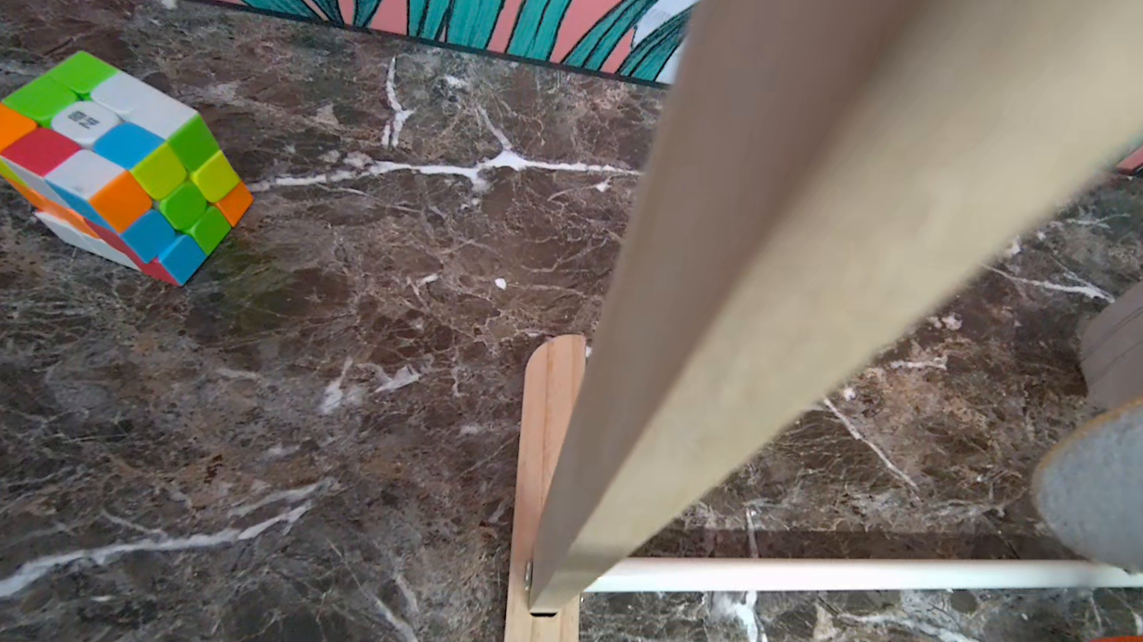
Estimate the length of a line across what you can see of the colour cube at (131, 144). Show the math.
Actual span: about 7.9 cm
Edge pixels: (49, 228), (176, 100)
Apparent span = sqrt((176 - 49)^2 + (228 - 100)^2) = 180 px
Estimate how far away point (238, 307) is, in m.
0.248
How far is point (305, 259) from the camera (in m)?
0.265
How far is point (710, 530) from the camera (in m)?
0.259
